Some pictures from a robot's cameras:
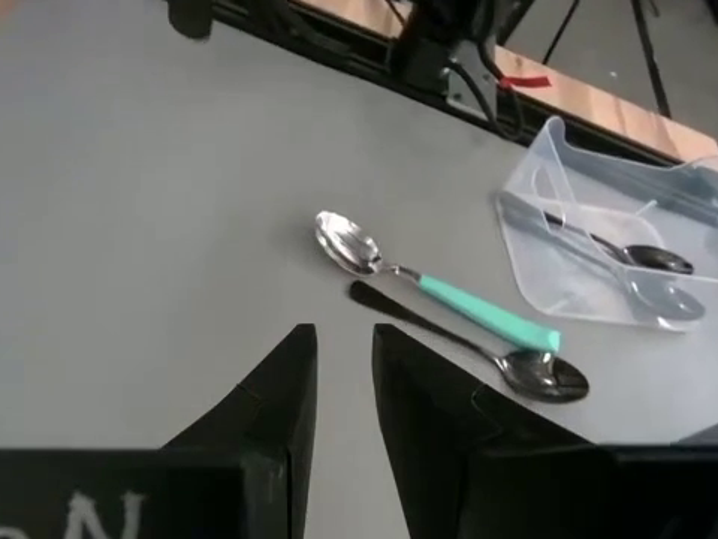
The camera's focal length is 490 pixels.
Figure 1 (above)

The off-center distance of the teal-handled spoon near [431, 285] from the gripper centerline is 8 cm to the right.
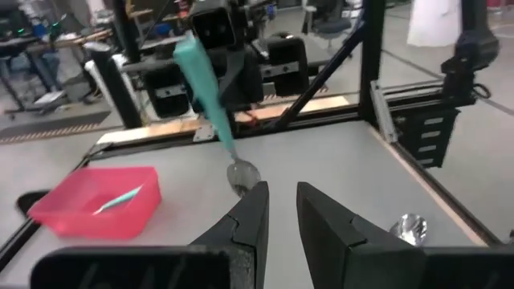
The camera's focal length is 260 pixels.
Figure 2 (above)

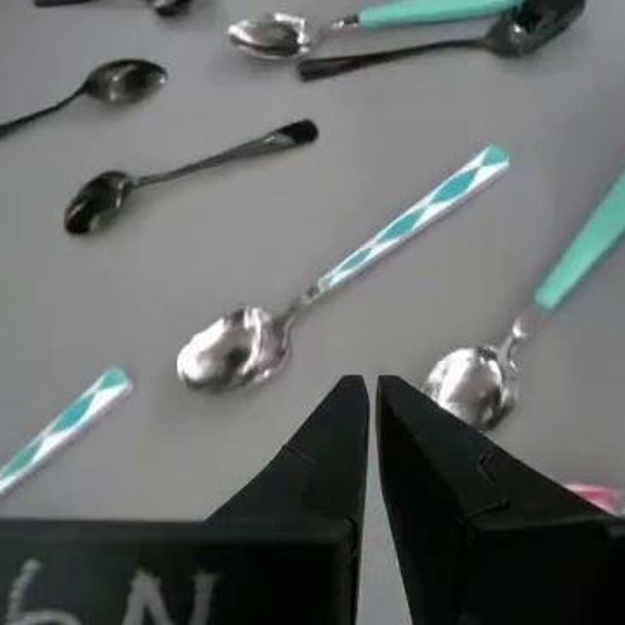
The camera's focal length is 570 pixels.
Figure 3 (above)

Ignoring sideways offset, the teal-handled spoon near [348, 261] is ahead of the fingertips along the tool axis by 19 cm.
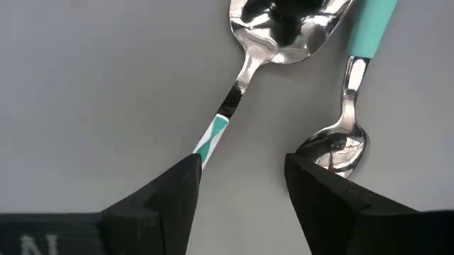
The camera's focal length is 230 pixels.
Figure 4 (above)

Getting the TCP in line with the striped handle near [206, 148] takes 2 cm to the left and 1 cm up.
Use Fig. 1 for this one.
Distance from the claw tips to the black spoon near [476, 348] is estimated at 25 cm.
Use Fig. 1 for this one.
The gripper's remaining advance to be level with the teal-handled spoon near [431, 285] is 22 cm.
